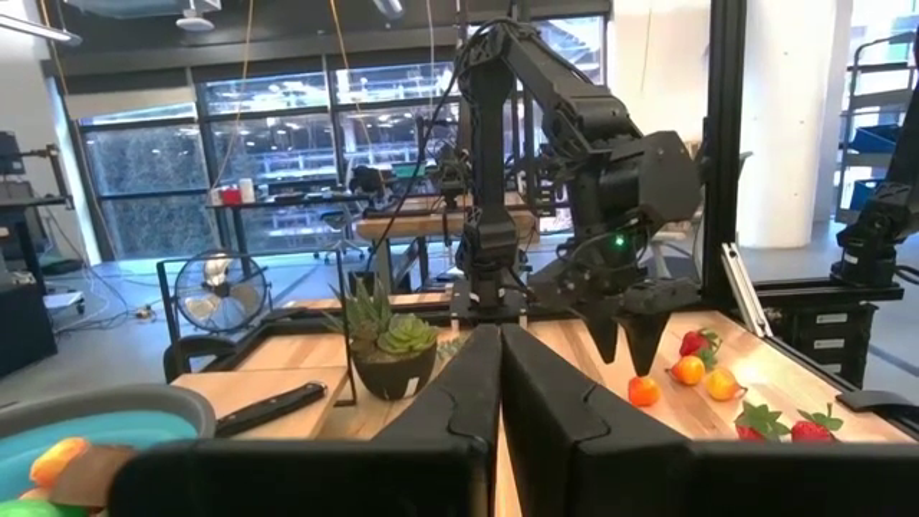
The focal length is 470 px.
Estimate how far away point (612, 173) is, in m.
0.421
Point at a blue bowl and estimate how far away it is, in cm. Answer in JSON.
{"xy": [145, 415], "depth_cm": 31.5}
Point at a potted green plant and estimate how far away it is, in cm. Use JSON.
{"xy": [394, 339], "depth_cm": 53.1}
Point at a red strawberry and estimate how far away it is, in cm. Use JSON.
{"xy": [812, 430], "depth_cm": 38.0}
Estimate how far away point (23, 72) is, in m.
3.975
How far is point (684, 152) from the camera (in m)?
0.391
